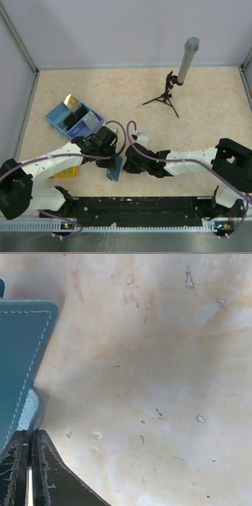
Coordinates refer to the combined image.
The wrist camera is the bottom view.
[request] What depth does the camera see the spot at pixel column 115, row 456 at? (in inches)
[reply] 6.4 inches.
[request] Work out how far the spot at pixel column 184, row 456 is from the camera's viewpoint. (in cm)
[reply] I'd say 15.2 centimeters.
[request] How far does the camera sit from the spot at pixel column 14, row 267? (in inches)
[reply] Around 6.0 inches.
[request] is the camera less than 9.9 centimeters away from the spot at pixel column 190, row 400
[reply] no
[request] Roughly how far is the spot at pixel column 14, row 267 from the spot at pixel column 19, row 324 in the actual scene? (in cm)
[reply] approx 3.0 centimeters
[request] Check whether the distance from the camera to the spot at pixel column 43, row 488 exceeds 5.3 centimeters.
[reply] yes
